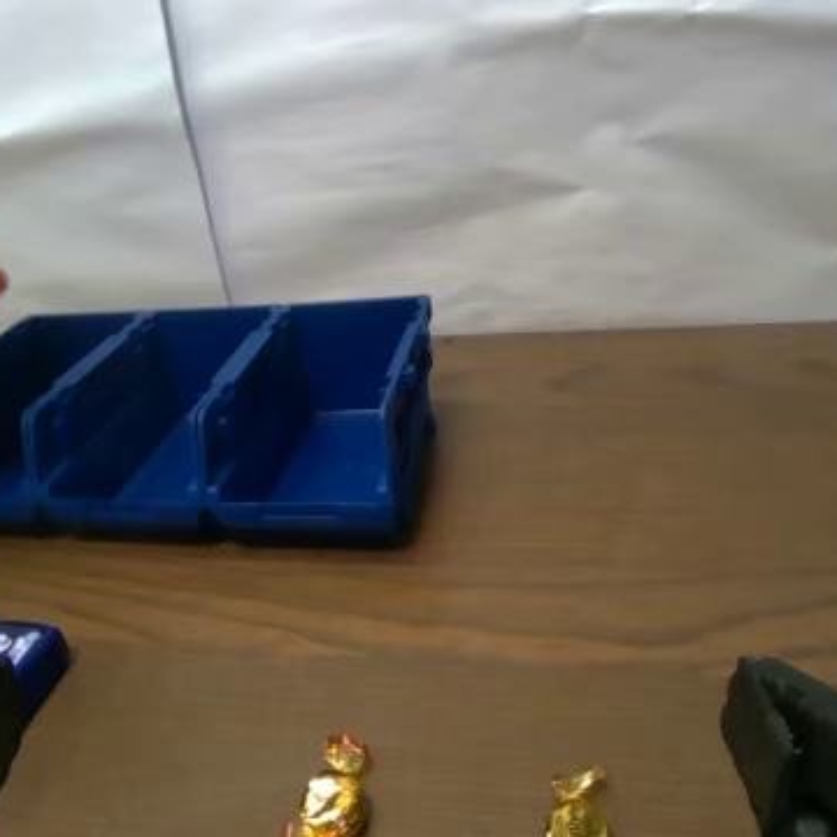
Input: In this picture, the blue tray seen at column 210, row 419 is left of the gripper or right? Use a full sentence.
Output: Relative to my fingers, the blue tray seen at column 210, row 419 is on my left.
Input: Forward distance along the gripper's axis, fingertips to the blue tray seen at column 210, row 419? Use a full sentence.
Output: The remaining forward travel before the fingers are even with the blue tray seen at column 210, row 419 is 0.269 m.
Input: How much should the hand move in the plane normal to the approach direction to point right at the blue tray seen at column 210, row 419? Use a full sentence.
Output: The sideways and vertical offset from the gripper's axis to the blue tray seen at column 210, row 419 is 0.092 m left and 0.108 m down.
